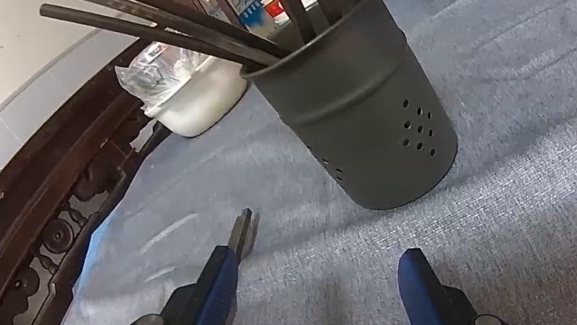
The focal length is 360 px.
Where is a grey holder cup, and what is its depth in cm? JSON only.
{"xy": [354, 92], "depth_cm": 14.9}
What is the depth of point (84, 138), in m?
0.572
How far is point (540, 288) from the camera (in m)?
0.109
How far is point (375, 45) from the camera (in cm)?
14.5
